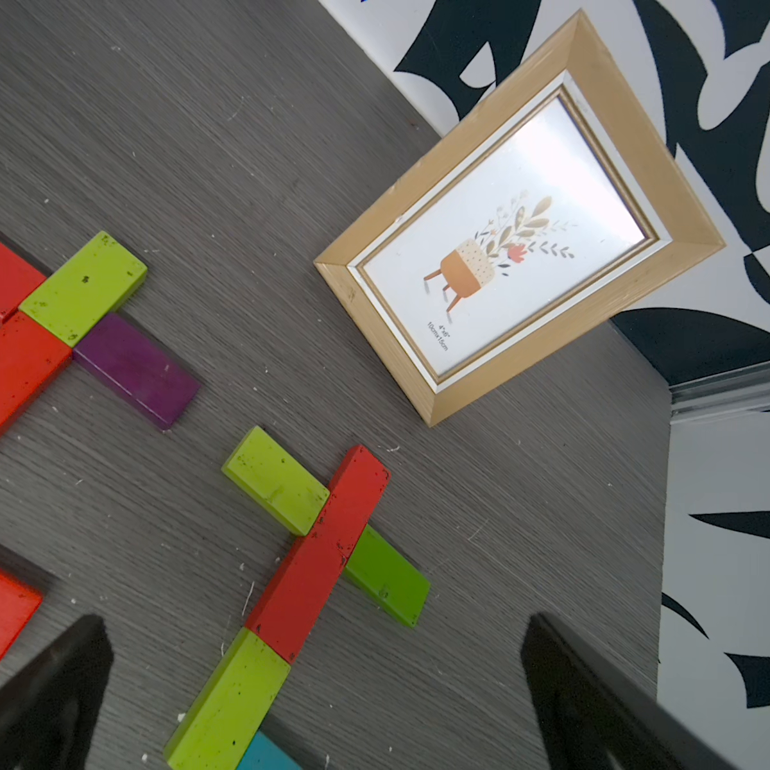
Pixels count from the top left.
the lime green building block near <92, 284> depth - 22 cm
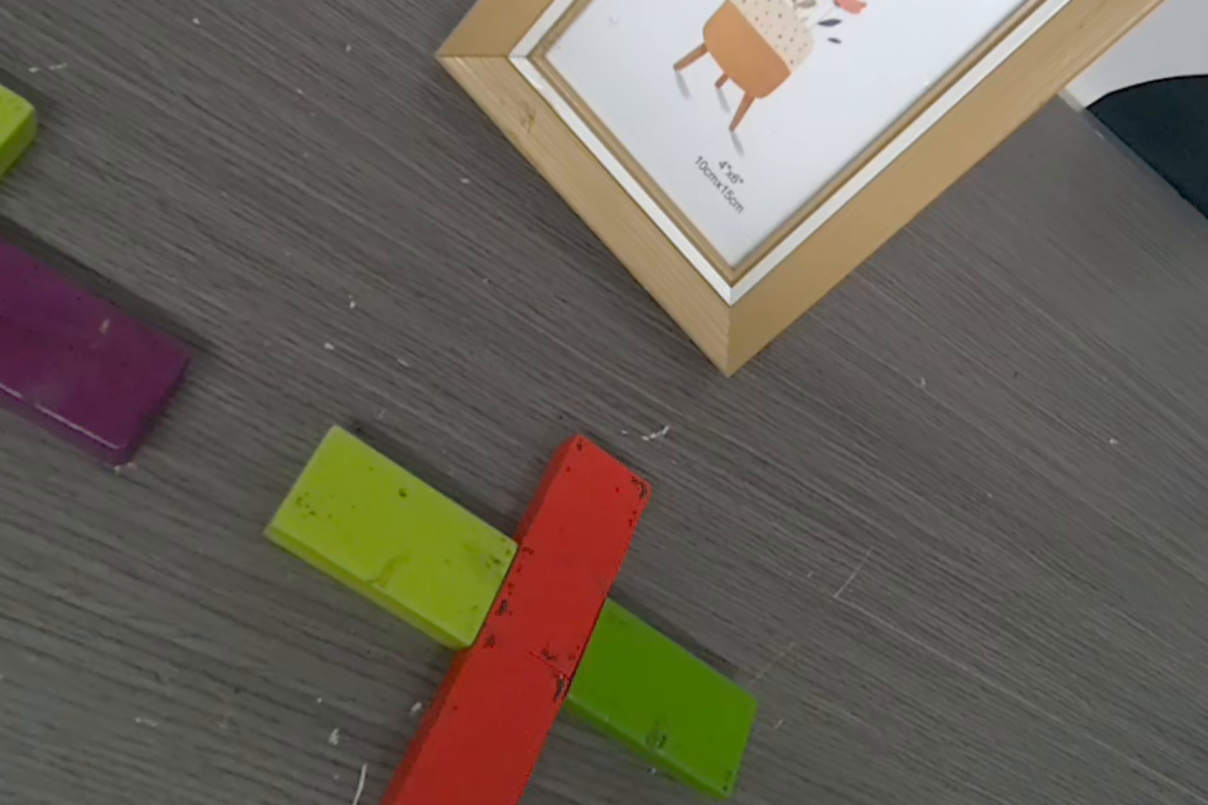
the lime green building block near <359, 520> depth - 24 cm
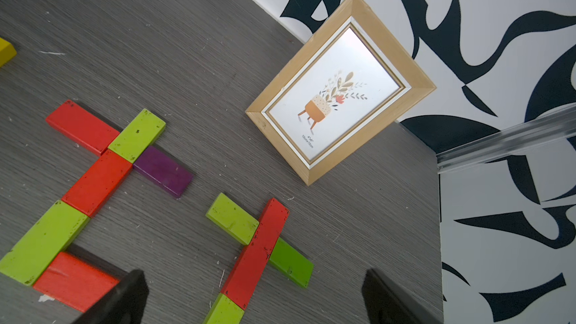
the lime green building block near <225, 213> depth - 26 cm
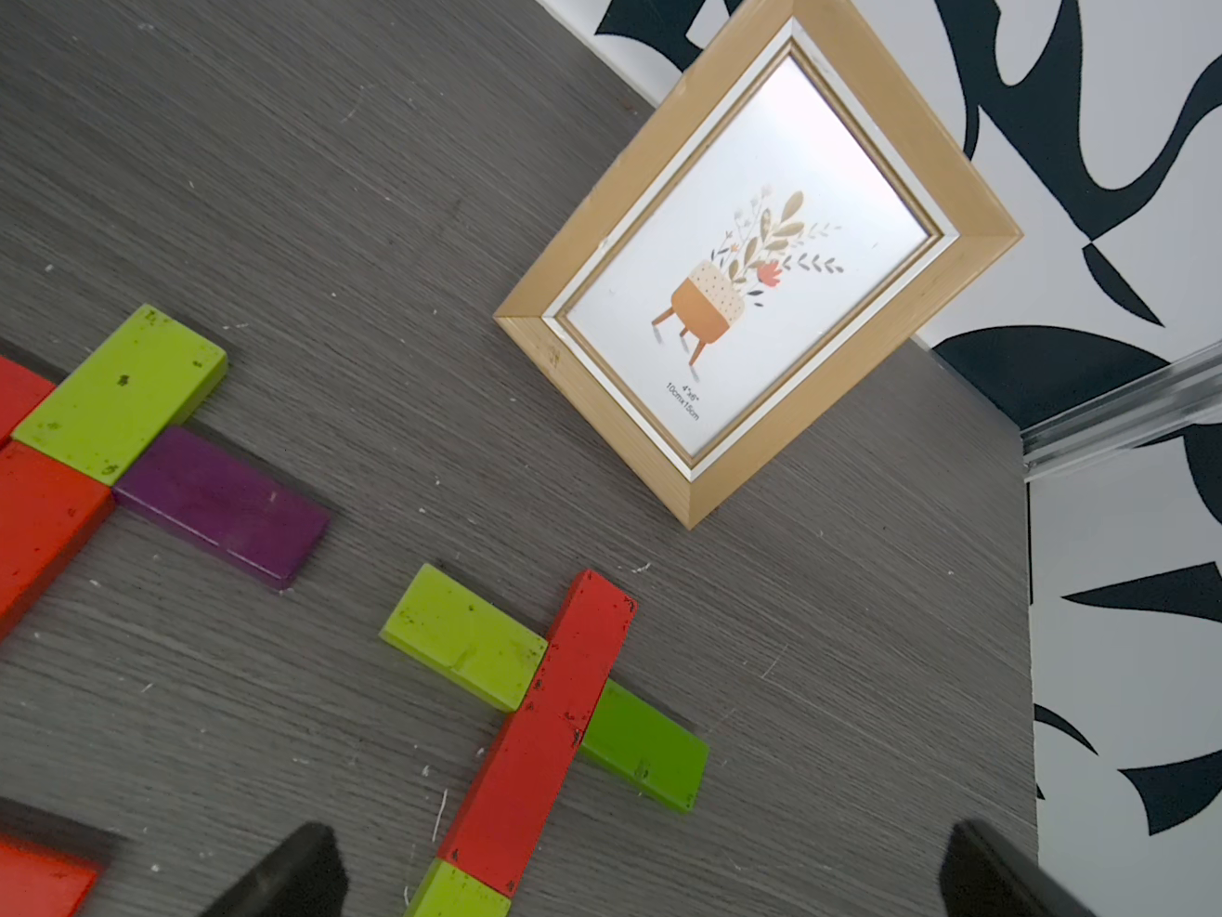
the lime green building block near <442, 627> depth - 24 cm
